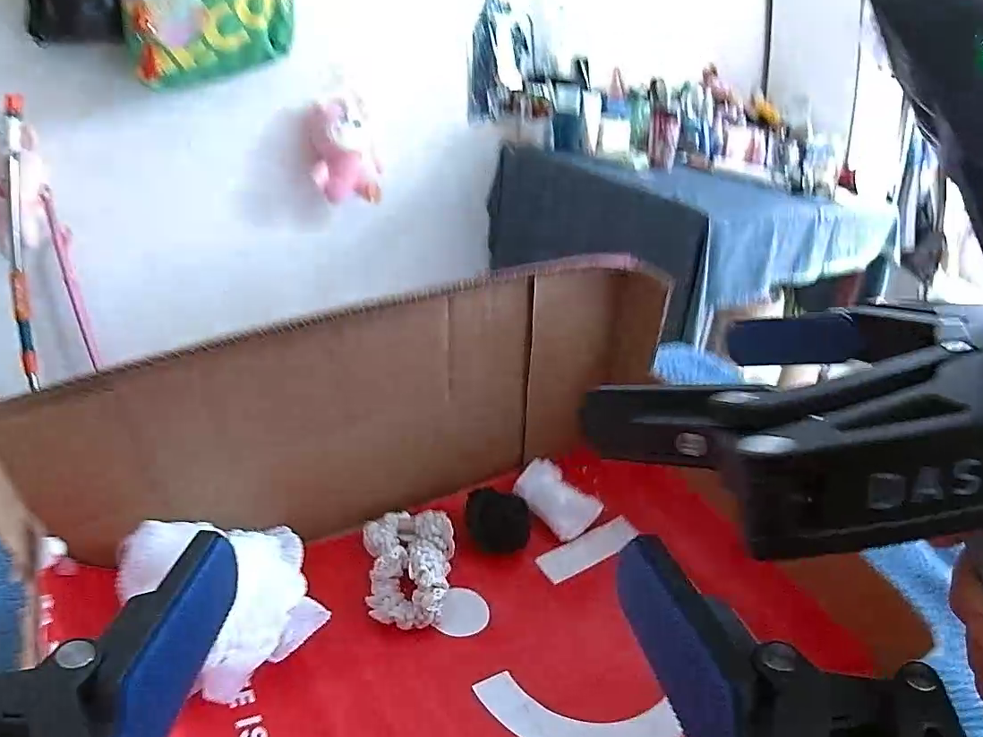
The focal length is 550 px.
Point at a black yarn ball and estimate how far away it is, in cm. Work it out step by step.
Position in the image: (496, 517)
Edges: (465, 521), (530, 521)
Span in pixels = 530 - 465 = 65 px
Real span ≈ 3.6 cm
Distance = focal length * real span / span in pixels = 550 * 3.6 / 65 = 30.5 cm
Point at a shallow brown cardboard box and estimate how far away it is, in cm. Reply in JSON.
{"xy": [327, 424], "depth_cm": 27.4}
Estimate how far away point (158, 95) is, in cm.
92.4
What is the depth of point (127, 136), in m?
0.937
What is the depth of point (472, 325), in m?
0.282
